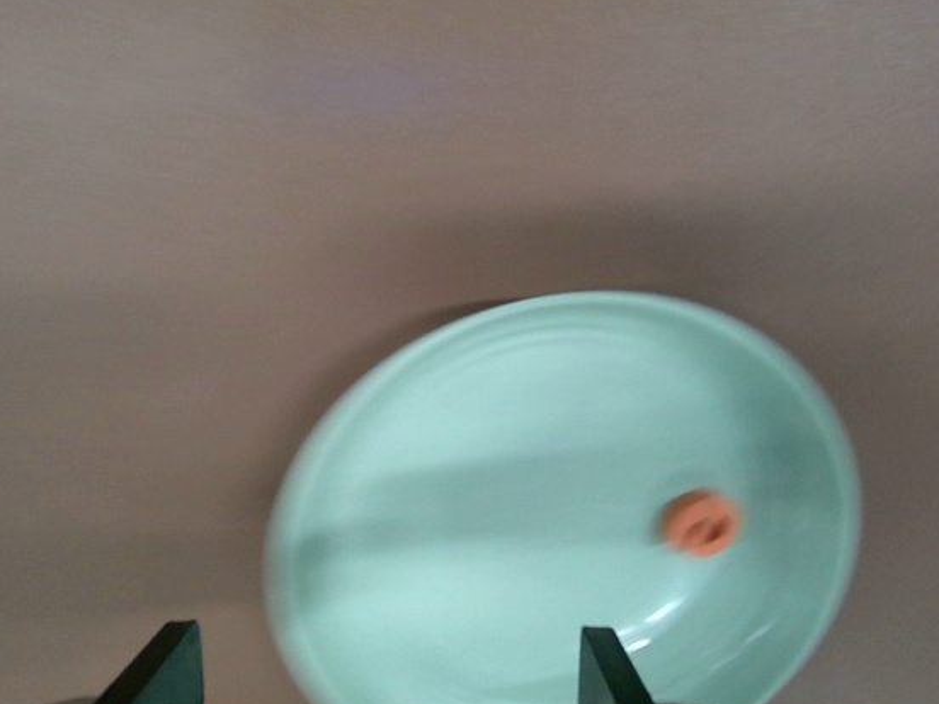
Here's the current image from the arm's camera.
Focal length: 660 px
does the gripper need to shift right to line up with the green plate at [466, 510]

Yes.

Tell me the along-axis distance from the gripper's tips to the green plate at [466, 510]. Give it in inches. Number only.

3

